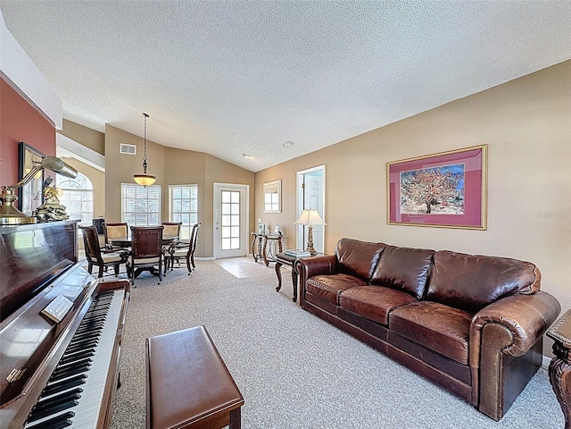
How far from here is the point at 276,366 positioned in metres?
2.22

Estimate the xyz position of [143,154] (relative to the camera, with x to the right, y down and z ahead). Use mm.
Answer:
(-3654, -1546, 6641)

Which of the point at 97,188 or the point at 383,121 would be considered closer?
the point at 383,121

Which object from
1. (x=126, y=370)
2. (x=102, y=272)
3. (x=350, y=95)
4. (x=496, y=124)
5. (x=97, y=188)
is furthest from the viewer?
(x=97, y=188)

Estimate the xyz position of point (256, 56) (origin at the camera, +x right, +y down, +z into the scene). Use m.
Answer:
(-0.30, -1.65, 2.70)

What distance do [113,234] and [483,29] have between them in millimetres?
6451

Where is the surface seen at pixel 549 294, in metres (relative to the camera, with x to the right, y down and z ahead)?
(2.13, 0.65, 2.09)

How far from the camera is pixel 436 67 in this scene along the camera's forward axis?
2.41 metres

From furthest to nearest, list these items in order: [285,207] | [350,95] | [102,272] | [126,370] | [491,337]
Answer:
[285,207], [102,272], [350,95], [126,370], [491,337]

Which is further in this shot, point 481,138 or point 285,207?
point 285,207

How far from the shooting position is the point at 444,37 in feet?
6.78

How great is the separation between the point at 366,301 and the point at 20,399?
2.37m

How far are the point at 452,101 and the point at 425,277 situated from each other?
1951mm

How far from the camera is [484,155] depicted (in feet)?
8.58

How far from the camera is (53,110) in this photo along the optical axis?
10.7 feet

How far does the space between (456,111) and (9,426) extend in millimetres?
3752

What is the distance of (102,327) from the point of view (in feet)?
4.47

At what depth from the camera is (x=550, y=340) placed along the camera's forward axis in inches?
88.9

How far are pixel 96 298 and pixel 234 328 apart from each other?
4.93ft

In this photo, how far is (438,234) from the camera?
9.99 feet

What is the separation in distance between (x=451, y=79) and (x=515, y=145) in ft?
2.81

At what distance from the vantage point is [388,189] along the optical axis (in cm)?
360

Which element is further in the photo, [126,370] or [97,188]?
[97,188]
